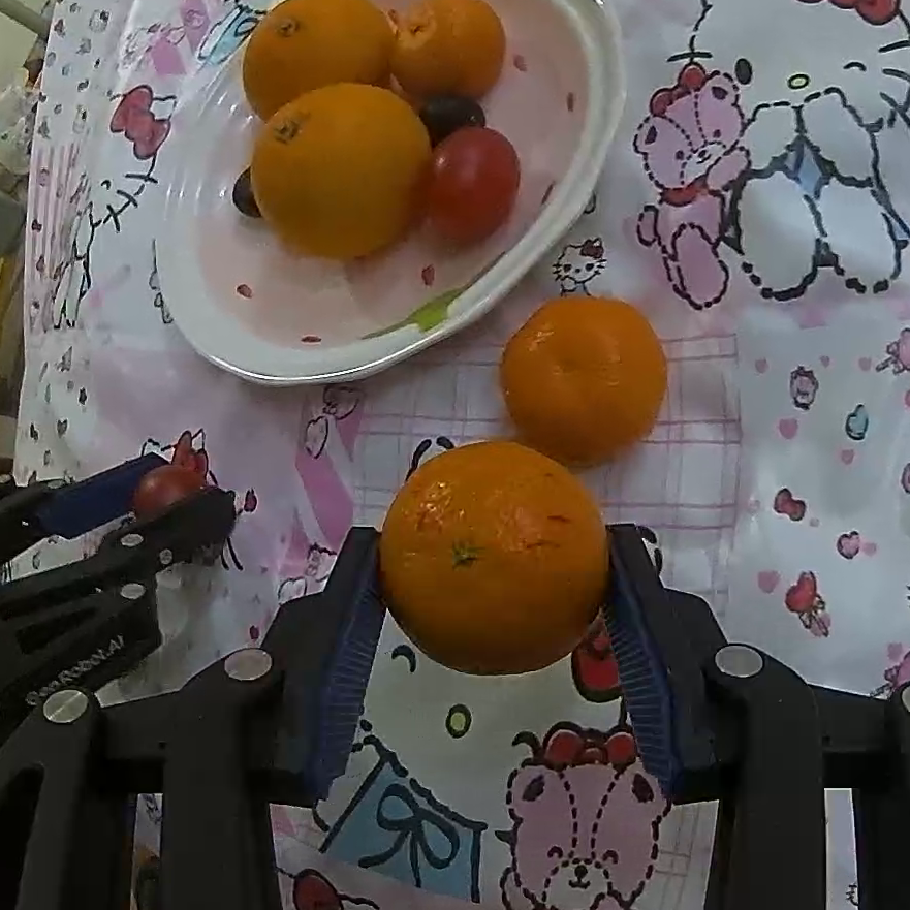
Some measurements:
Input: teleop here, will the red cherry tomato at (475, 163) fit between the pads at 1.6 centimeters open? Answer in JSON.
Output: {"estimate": false}
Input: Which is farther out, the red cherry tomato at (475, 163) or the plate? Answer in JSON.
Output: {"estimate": "plate"}
